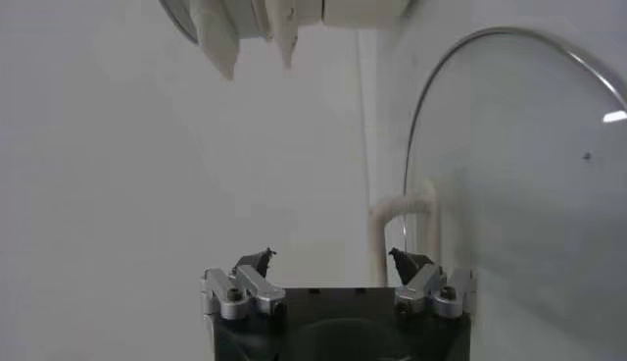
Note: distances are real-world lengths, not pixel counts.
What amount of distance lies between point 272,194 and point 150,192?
9.36 inches

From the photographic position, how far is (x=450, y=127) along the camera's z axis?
0.242 m

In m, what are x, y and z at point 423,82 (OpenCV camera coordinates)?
(0.098, -0.089, 0.291)

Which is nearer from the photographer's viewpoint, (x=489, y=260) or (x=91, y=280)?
(x=489, y=260)

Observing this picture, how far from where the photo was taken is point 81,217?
0.617m

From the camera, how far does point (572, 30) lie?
13.0 cm

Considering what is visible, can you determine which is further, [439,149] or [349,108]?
[349,108]

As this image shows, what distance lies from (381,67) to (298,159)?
0.260 m

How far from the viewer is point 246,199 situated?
640 mm

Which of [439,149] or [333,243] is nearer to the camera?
[439,149]

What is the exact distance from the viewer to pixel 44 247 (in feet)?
2.014

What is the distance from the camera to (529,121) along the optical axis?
0.513 feet

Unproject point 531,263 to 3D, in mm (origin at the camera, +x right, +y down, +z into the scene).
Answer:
(110, 41, 162)

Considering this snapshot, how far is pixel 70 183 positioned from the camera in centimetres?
61.4

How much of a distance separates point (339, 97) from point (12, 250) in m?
0.693

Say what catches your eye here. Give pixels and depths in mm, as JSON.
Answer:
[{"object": "cover", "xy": [529, 176], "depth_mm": 159}]

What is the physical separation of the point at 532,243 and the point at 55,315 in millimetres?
797

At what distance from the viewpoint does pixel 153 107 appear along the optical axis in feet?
2.025
